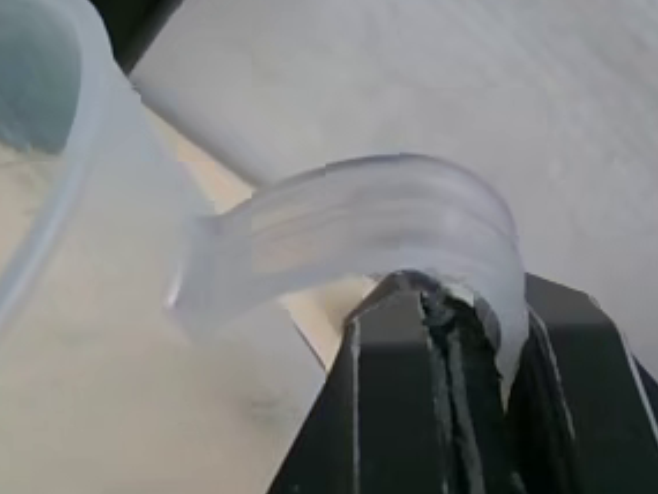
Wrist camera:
Q: Between the point at <617, 125> and the point at <546, 469>, what's closest to the camera?
A: The point at <546, 469>
Q: quick check: the point at <562, 326> or the point at <615, 206> closer to cam?
A: The point at <562, 326>
Q: Camera-to-point at <439, 35> range? (Unit: inches)
A: 24.7 inches
Q: Find the distance between the point at <439, 109> and the camera. (Unit: inches)
A: 25.6 inches
Q: Guess how far the point at <608, 151> is from the lens. (Unit: inches)
A: 25.8 inches
